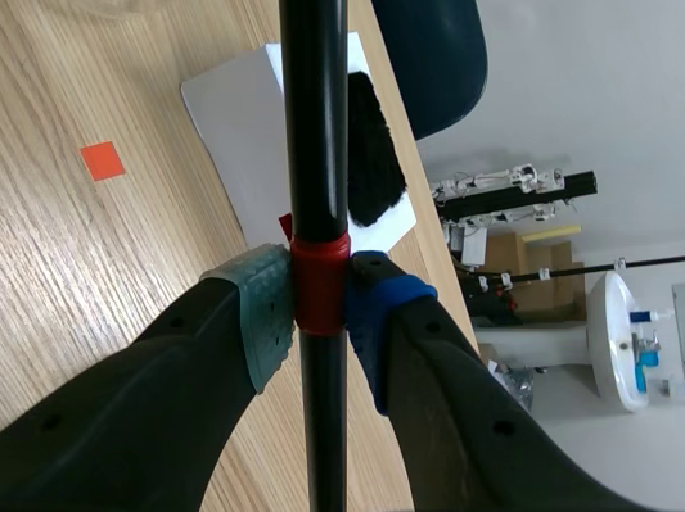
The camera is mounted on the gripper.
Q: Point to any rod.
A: (x=314, y=204)
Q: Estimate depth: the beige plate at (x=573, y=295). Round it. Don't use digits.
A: not in the image
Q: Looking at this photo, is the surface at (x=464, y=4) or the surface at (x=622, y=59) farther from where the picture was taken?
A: the surface at (x=622, y=59)
